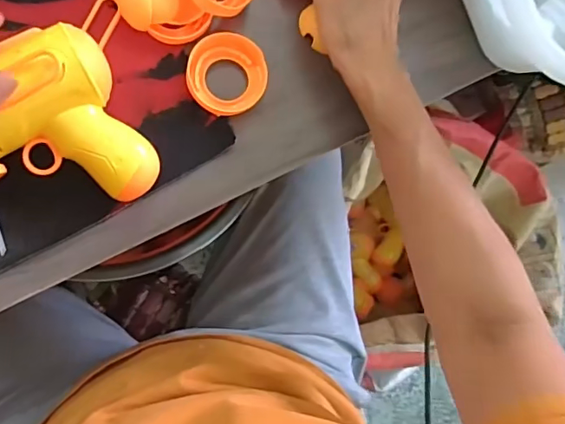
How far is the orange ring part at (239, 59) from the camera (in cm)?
36.6
